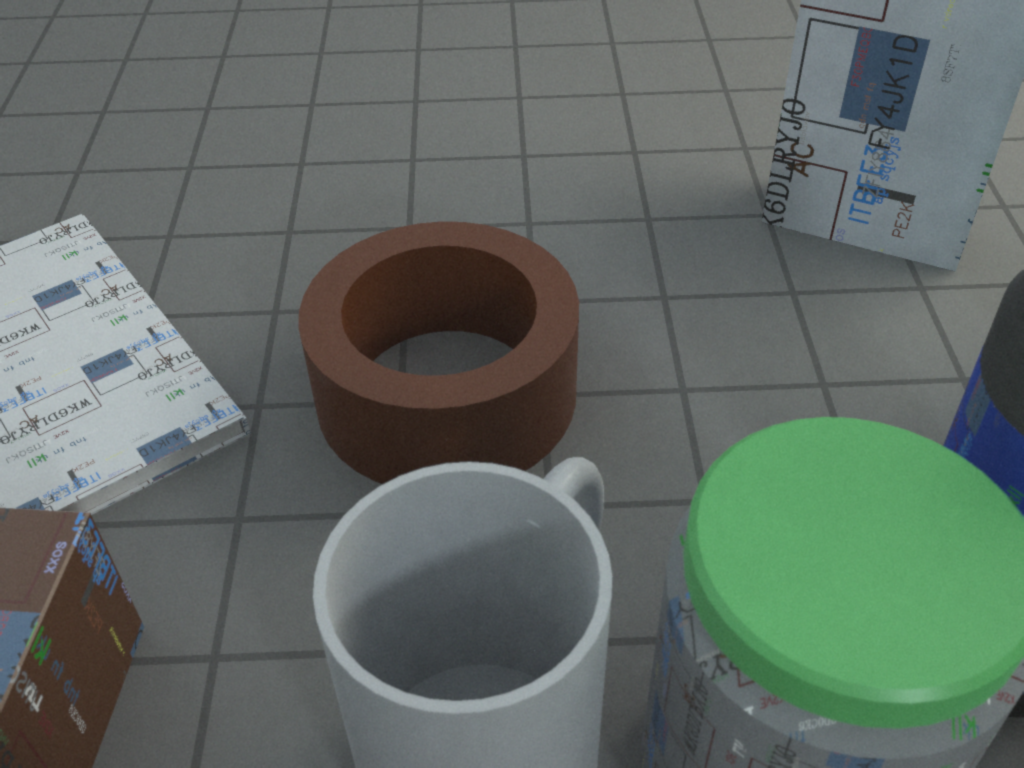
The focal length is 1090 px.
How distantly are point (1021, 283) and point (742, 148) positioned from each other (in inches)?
12.33

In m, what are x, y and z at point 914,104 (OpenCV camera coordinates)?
(0.170, -0.118, 0.461)

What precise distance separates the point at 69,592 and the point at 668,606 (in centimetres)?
17.8

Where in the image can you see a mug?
(470, 618)

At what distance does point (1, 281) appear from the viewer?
497 millimetres

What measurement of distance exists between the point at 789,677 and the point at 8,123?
0.551 metres

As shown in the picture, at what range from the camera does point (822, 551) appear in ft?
0.822

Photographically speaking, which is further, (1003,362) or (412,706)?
(1003,362)

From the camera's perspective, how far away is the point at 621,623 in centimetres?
37.7

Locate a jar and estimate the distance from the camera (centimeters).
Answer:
(838, 606), 24.0 centimeters

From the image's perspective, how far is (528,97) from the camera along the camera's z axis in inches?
24.43

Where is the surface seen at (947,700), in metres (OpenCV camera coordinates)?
(0.091, 0.066, 0.227)

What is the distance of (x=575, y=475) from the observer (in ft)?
1.014

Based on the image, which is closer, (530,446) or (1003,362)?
(1003,362)

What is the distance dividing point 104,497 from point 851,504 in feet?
0.932

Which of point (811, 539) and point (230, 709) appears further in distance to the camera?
point (230, 709)

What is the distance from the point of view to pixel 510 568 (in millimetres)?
320

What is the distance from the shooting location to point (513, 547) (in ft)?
1.025

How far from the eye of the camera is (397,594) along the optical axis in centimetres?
31.8
